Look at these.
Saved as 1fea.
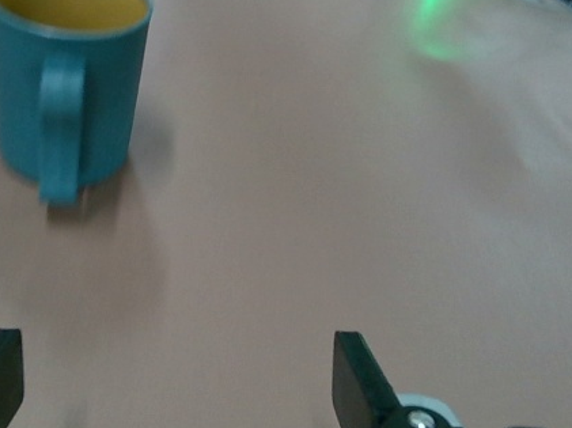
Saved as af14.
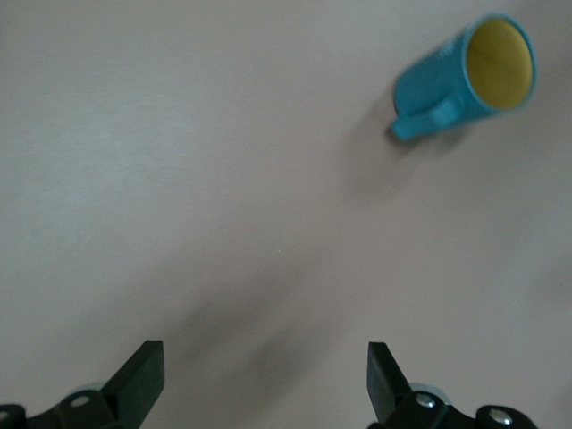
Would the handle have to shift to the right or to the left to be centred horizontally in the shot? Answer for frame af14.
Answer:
left
